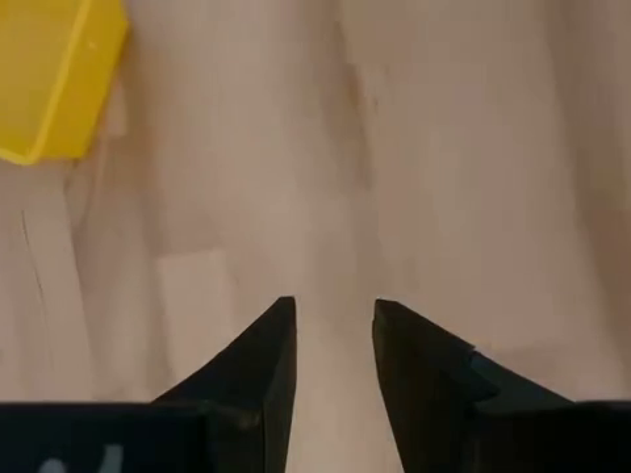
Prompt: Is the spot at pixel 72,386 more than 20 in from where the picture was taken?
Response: No.

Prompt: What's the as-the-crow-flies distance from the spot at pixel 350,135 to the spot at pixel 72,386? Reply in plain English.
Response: Approximately 8.9 in.

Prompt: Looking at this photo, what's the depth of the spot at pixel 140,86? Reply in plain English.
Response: 10.1 in or so.

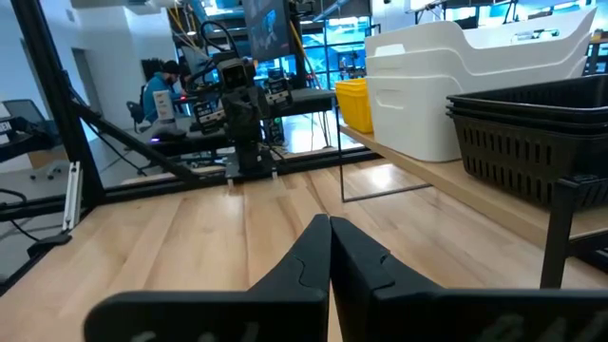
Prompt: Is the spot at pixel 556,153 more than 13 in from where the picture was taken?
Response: No.

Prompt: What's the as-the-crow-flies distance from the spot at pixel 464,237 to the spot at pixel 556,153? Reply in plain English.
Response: Approximately 11.5 in.

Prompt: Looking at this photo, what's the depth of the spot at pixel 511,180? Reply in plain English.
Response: 8.3 in or so.

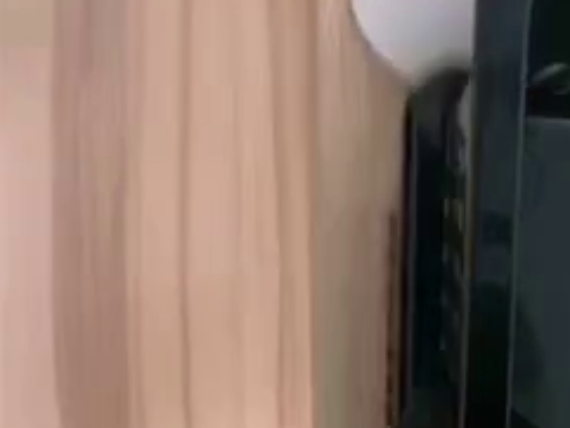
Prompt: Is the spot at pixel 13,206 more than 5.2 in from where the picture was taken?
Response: Yes.

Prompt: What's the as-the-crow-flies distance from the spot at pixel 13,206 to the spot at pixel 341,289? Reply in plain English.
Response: Approximately 6.9 in.

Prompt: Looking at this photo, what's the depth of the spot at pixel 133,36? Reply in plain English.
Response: 13.1 in or so.

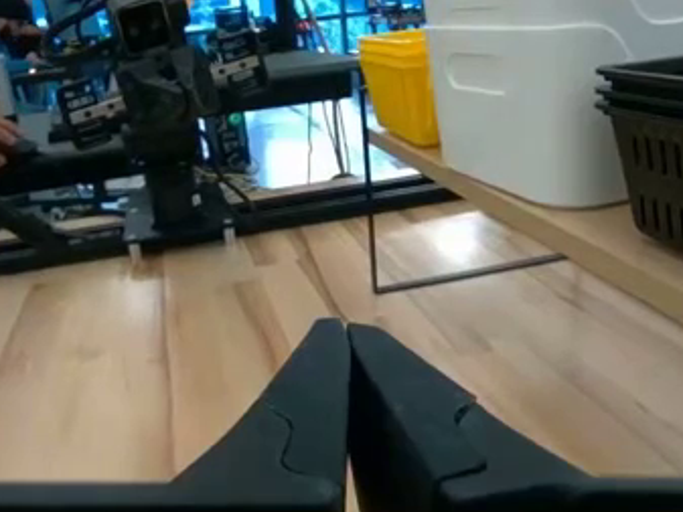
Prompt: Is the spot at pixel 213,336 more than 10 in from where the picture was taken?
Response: Yes.

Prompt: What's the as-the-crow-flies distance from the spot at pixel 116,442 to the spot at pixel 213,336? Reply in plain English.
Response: Approximately 5.4 in.

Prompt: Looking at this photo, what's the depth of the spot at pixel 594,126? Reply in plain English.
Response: 11.6 in or so.

